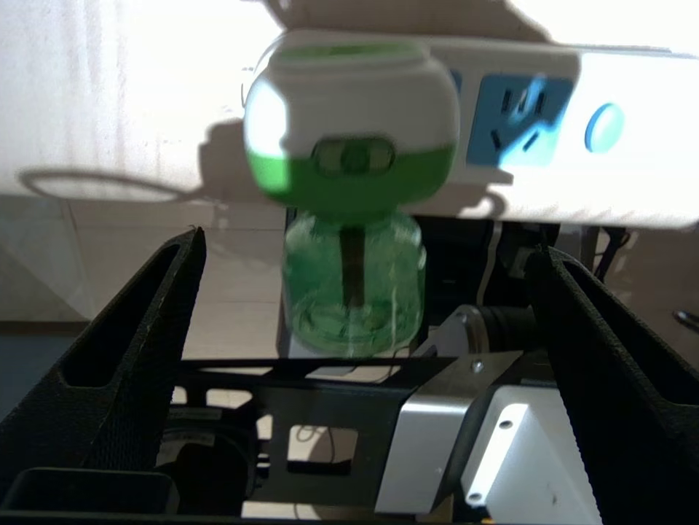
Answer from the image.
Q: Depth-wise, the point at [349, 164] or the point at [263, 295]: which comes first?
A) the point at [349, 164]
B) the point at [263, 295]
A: A)
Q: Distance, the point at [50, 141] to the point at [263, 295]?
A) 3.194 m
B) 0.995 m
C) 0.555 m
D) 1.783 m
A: B)
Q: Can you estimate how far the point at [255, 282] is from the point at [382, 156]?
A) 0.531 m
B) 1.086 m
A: B)
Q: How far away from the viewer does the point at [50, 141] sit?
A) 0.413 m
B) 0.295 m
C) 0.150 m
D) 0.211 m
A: D)
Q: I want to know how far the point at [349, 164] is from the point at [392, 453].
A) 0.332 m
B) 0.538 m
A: A)
